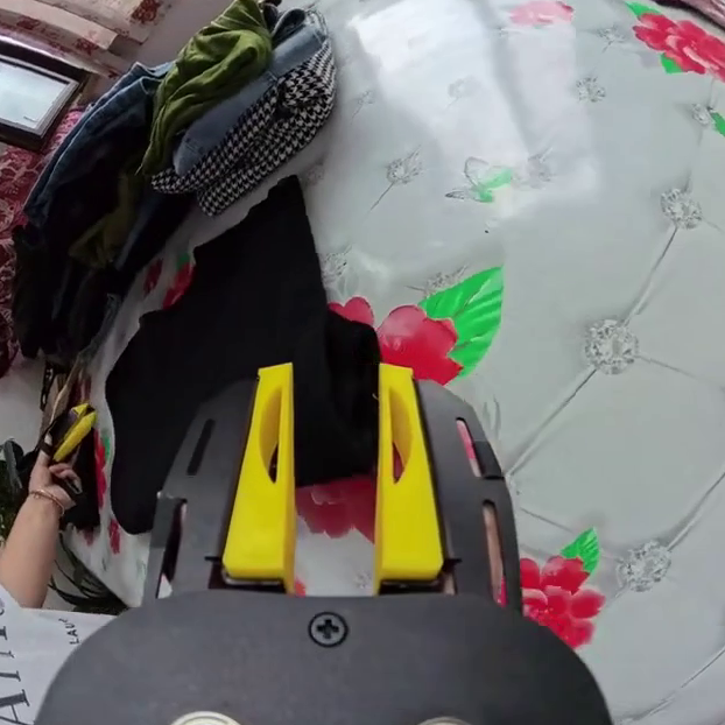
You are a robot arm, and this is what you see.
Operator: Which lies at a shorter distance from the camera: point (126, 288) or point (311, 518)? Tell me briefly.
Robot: Point (311, 518) is closer to the camera.
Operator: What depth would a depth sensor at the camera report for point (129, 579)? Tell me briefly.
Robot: 382 mm or so.
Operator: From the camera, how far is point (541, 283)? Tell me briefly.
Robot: I'd say 174 mm.
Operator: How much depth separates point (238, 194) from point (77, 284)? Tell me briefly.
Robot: Roughly 160 mm.
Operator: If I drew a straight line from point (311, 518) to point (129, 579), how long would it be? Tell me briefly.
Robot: roughly 455 mm
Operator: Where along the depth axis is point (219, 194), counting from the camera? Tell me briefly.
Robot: Estimated at 349 mm.
